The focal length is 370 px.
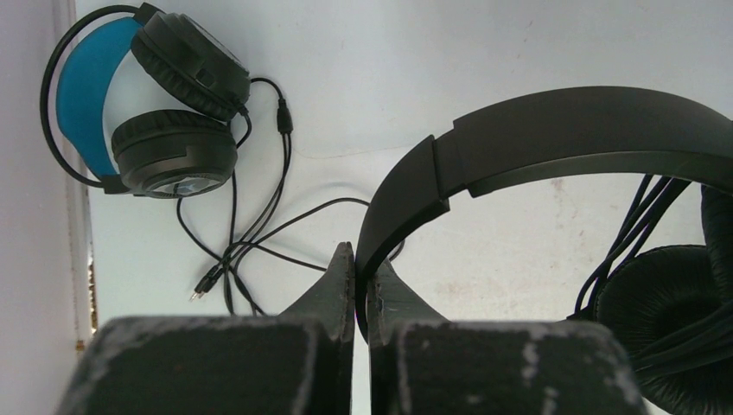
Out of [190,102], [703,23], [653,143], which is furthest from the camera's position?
[703,23]

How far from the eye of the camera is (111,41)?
14.71 inches

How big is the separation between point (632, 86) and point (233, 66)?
360mm

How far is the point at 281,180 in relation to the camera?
384mm

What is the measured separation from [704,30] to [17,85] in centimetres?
69.8

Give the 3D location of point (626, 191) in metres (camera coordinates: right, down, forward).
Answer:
(0.240, -0.016, 0.344)

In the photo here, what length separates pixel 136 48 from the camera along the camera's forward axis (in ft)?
0.98

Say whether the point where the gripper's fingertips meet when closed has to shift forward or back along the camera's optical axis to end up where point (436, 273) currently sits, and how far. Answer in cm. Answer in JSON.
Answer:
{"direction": "forward", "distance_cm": 22.1}

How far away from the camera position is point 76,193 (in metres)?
0.44

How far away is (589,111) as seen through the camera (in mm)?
79

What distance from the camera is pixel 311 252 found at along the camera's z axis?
386 millimetres

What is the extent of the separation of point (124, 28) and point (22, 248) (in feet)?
0.90

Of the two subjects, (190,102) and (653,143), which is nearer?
(653,143)

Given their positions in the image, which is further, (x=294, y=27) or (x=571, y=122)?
(x=294, y=27)

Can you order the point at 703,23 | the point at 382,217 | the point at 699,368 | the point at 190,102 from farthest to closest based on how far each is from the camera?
1. the point at 703,23
2. the point at 190,102
3. the point at 699,368
4. the point at 382,217

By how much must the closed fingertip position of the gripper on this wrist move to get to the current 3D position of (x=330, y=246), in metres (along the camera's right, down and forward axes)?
(-0.037, 0.022, 0.233)

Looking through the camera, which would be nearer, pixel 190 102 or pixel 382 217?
pixel 382 217

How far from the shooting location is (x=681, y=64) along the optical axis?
0.33 meters

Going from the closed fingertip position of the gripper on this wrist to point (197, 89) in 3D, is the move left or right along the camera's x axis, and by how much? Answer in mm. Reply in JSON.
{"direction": "left", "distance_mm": 138}

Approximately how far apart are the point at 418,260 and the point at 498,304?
89mm

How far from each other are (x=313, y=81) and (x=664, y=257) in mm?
323

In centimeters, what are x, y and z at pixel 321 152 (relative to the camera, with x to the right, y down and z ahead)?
(-4.9, -5.7, 37.9)

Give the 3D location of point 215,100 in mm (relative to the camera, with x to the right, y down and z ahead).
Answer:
(-131, -92, 315)

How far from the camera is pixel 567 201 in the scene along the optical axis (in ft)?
1.15

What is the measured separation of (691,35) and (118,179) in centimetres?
53.7

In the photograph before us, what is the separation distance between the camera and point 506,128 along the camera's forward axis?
0.08 m

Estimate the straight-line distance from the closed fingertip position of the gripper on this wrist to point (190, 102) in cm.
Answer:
23.9
